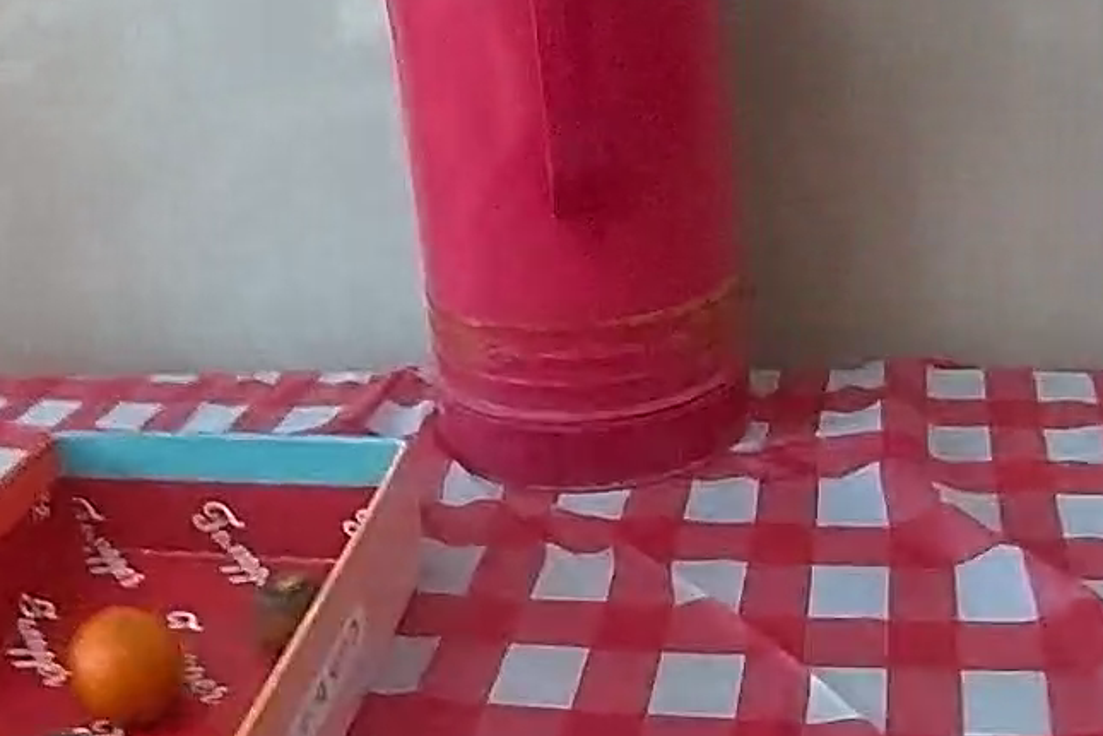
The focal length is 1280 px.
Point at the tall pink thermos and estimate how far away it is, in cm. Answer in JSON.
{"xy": [563, 57], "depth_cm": 44.2}
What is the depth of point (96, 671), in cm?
41.2
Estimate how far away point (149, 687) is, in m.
0.42
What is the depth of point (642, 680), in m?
0.43
